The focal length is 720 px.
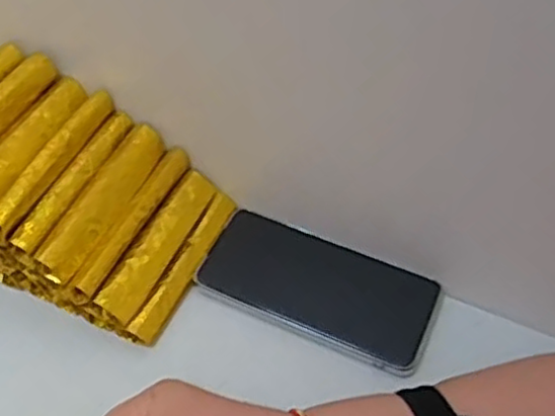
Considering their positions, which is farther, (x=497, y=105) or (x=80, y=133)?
(x=80, y=133)

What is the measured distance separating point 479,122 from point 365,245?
0.144 m

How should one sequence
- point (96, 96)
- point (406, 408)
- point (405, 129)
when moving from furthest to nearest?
point (96, 96) > point (405, 129) > point (406, 408)

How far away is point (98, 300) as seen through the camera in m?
0.467

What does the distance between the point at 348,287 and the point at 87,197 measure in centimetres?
19.9

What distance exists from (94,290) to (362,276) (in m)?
0.192

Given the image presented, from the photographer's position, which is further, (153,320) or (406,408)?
(153,320)

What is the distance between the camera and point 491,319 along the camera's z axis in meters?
0.511

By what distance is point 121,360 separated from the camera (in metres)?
0.482

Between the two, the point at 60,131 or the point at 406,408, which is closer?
the point at 406,408

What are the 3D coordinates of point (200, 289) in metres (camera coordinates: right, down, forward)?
(-0.054, 0.057, 0.494)

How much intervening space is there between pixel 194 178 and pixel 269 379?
15.8 centimetres

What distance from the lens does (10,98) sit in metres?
0.490

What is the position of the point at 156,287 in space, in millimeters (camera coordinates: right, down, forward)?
(-83, 55, 491)

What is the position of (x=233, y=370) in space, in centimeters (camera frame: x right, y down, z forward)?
(-3.0, 11.0, 48.3)

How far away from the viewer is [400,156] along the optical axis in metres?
0.476

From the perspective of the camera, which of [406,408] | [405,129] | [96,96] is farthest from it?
[96,96]

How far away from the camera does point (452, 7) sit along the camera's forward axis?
38.0 cm

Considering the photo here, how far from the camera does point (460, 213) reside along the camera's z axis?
46.9cm

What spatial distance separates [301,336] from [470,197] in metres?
0.143

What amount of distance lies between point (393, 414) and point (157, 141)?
0.263 m

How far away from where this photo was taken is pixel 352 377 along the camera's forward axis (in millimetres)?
476

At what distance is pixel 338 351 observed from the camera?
0.486 m
